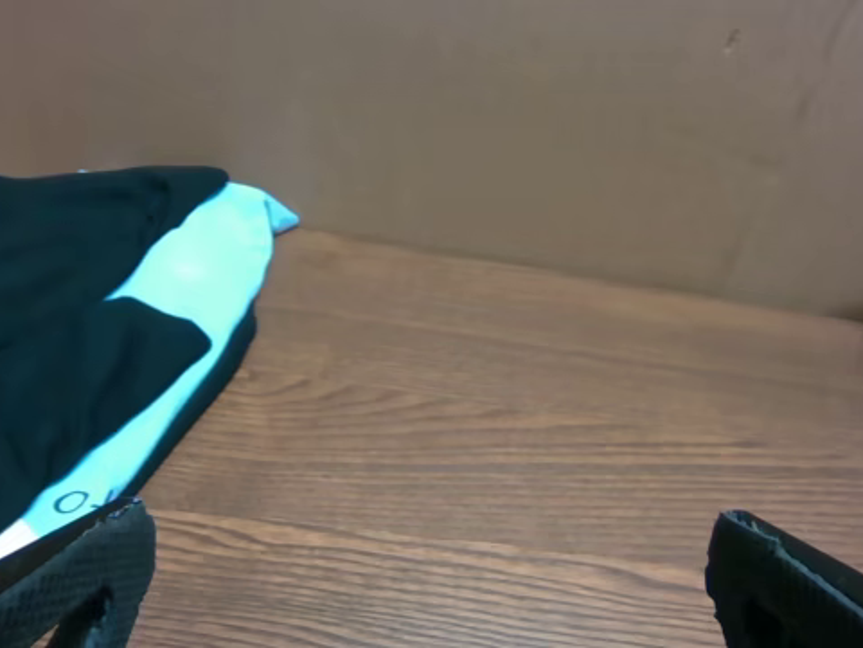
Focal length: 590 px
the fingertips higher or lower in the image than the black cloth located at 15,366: lower
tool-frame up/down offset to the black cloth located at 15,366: down: 3 inches
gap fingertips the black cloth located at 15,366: 12 inches
